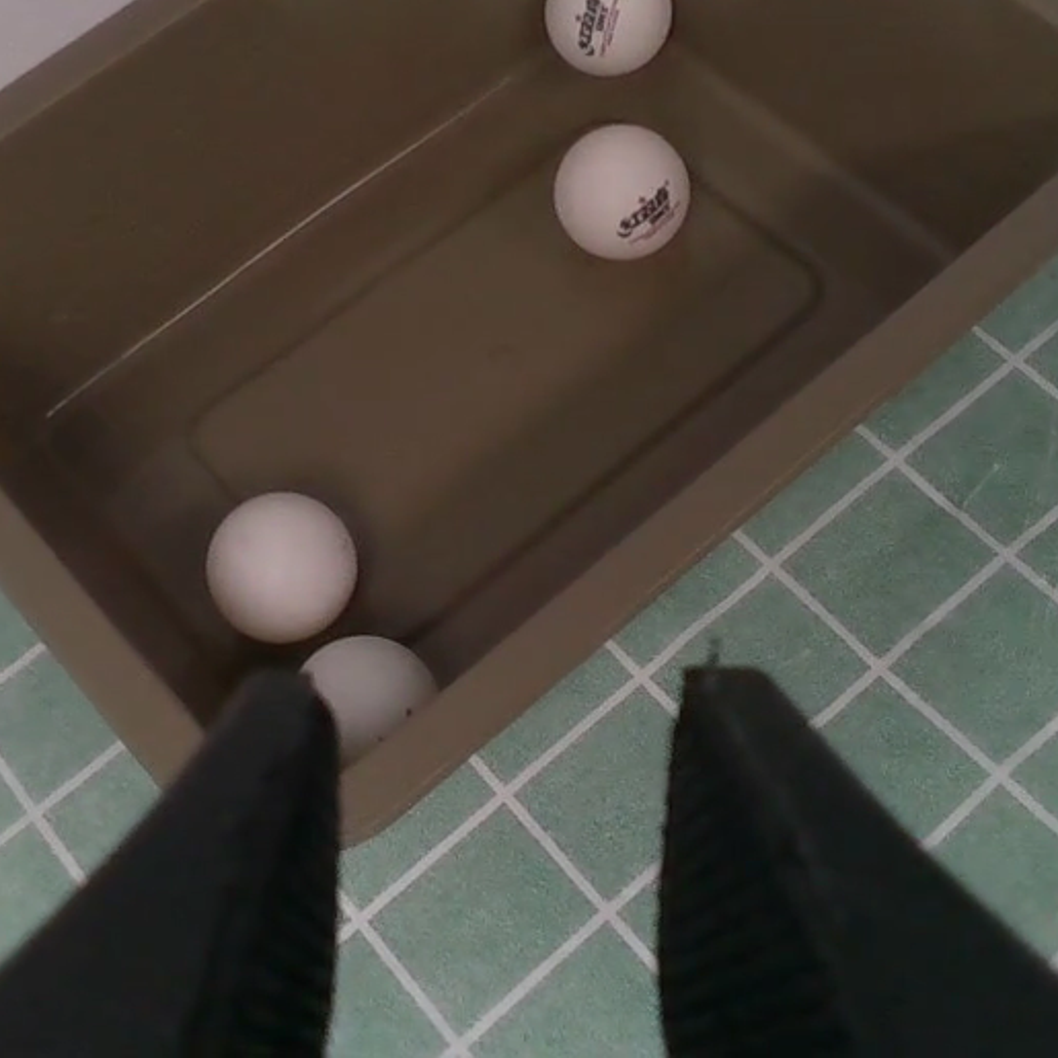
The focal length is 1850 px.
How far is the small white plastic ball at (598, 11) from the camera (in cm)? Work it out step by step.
Actual size ≈ 4.0 cm
Endpoints: (545, 11), (670, 11)
Apparent size = 670 - 545 = 125 px
Depth = focal length × actual size / apparent size = 1850 × 4.0 / 125 = 59.2 cm
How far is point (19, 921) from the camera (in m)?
0.475
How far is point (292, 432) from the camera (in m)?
0.547
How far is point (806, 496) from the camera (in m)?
0.521
